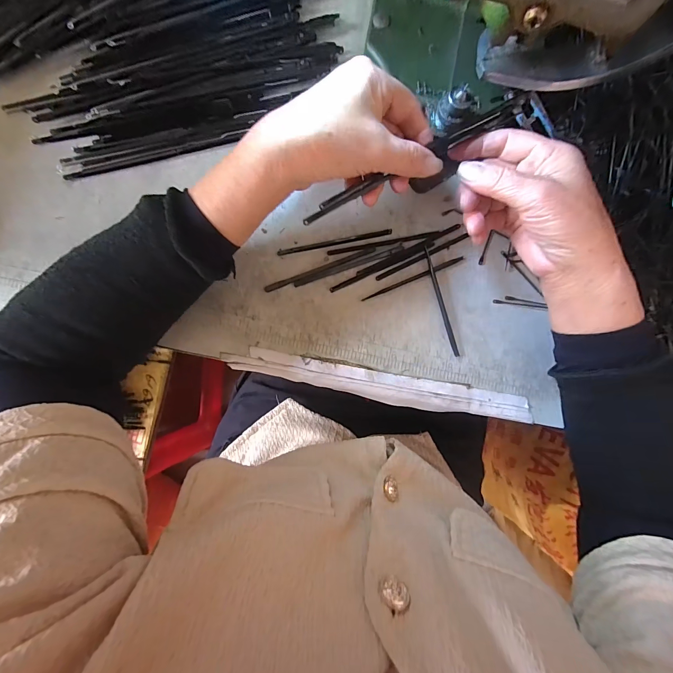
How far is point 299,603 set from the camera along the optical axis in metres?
0.176

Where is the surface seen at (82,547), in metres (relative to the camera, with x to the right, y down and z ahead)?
(-0.112, 0.093, 0.148)

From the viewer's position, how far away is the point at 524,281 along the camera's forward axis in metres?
0.297

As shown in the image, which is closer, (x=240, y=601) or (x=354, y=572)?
(x=240, y=601)

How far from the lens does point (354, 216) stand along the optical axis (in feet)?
0.953

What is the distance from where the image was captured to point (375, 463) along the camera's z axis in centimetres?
26.3

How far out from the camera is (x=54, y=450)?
0.543 ft

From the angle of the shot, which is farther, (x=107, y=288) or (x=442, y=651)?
(x=107, y=288)

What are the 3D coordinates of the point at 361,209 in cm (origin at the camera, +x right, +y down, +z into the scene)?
(2.2, -11.0, 29.1)

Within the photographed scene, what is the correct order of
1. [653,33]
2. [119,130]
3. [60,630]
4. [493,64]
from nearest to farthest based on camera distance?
1. [60,630]
2. [653,33]
3. [493,64]
4. [119,130]

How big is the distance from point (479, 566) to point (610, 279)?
0.201 meters

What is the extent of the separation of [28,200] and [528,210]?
0.382 meters

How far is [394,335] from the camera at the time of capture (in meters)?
0.289

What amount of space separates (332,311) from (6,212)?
0.278 meters

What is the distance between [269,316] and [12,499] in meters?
0.184

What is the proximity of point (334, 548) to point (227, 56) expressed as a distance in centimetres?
37.7

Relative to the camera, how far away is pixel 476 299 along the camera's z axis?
297mm

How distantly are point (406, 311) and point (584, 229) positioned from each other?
0.132 meters

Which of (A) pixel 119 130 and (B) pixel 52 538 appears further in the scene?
(A) pixel 119 130

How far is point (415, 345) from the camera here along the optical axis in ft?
0.955

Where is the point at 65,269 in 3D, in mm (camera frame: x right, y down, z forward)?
(-159, -39, 197)

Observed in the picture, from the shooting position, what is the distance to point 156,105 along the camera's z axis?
27.5cm

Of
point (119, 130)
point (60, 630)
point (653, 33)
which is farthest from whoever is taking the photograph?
point (119, 130)
